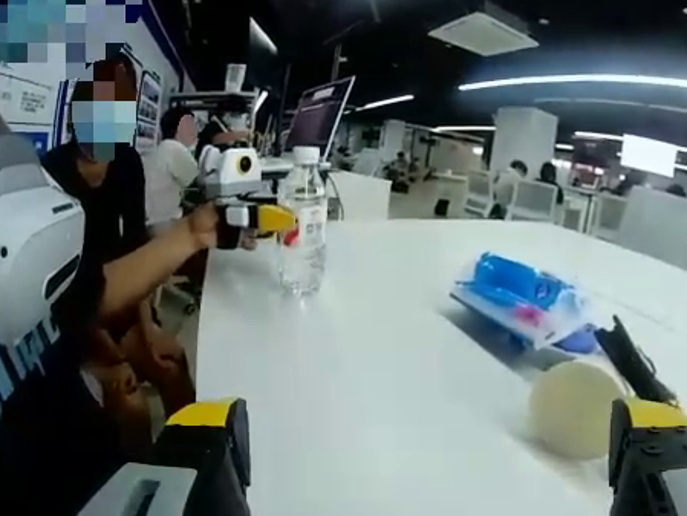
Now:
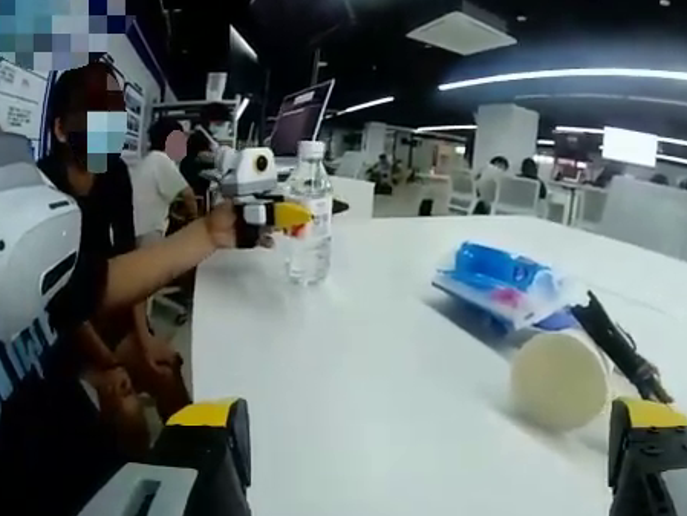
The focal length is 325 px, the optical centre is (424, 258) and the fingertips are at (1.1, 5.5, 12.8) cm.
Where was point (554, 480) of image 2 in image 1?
[567, 510]
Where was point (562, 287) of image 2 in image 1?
[583, 305]
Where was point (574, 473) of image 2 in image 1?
[586, 501]
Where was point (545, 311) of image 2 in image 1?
[565, 330]
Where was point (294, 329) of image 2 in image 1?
[296, 335]
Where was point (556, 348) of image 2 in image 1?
[579, 377]
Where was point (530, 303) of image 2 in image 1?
[551, 323]
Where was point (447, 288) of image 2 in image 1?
[465, 301]
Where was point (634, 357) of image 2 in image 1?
[654, 383]
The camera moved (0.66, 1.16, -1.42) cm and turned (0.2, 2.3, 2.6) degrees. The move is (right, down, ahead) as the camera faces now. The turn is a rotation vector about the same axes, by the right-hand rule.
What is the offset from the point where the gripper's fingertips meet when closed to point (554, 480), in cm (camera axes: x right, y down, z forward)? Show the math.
Match in image 1: (567, 510)
Lens distortion: too large to triangulate
Depth ≈ 15.5 cm
Right of the camera ≈ 8.1 cm
Down from the camera ≈ 13.7 cm
From the fingertips = (right, down, depth) − fingertips = (8.1, 13.7, 15.5) − (1.1, 5.5, 12.8) = (7.0, 8.2, 2.7) cm
Between the fingers? no
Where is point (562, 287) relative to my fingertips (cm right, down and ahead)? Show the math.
Match in image 1: (583, 305)
Lens distortion: too large to triangulate
Depth ≈ 32.6 cm
Right of the camera ≈ 14.8 cm
Down from the camera ≈ 3.0 cm
From the fingertips = (right, down, depth) − fingertips = (14.8, 3.0, 32.6) − (1.1, 5.5, 12.8) = (13.7, -2.5, 19.8) cm
Between the fingers? no
